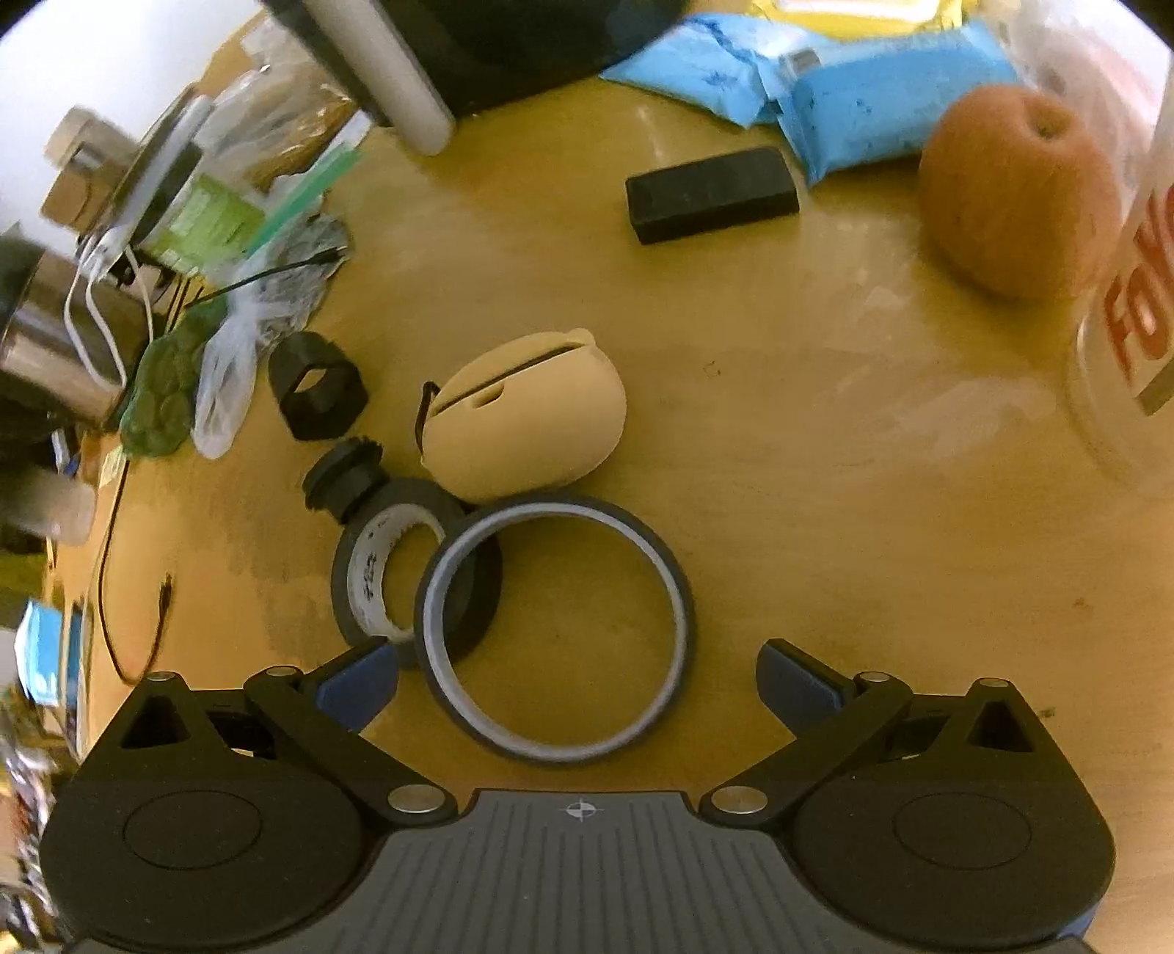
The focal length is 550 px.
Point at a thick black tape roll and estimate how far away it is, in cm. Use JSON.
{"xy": [475, 531], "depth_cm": 17.4}
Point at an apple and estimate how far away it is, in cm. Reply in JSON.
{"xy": [992, 220], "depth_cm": 11.5}
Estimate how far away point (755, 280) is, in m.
0.185
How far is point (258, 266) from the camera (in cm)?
29.1
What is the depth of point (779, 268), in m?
0.182
